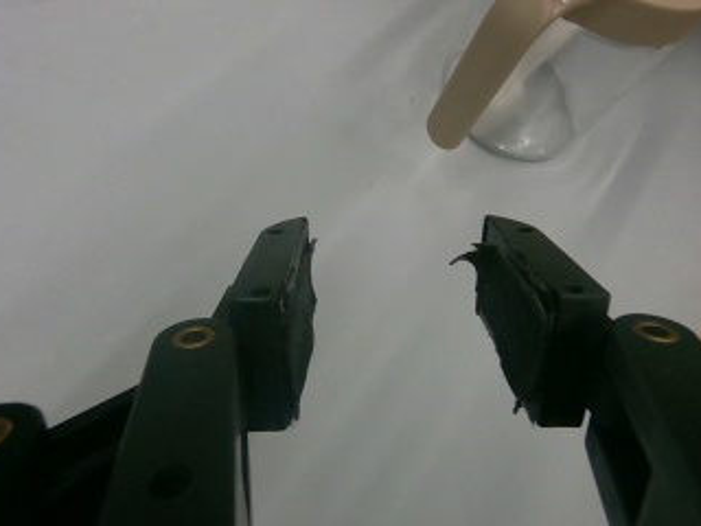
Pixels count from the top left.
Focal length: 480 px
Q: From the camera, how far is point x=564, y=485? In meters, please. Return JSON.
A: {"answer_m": 0.180}
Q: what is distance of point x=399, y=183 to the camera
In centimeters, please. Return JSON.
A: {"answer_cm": 21.7}
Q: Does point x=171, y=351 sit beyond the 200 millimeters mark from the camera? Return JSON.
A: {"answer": false}
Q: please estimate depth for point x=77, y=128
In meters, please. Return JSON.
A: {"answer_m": 0.196}
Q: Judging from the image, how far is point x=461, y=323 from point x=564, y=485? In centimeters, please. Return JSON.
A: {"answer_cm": 7.3}
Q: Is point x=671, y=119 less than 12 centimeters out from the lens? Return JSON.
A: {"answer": false}
